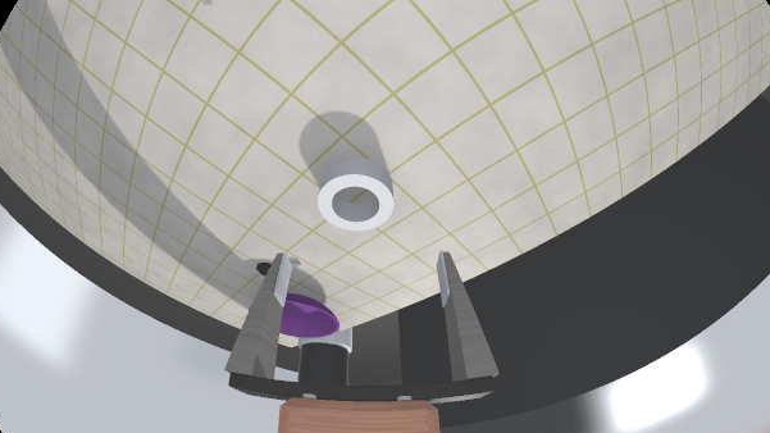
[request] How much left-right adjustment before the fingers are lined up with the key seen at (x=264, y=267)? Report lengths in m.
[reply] 0.113 m to the left
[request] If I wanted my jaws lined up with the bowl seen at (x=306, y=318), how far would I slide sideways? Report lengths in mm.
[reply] 98 mm to the left
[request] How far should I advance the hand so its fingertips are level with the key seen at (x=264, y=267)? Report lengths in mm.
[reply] 68 mm
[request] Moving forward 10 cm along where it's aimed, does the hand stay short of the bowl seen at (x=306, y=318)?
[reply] No
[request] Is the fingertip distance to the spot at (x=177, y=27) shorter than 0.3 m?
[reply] Yes
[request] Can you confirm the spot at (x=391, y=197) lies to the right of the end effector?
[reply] Yes
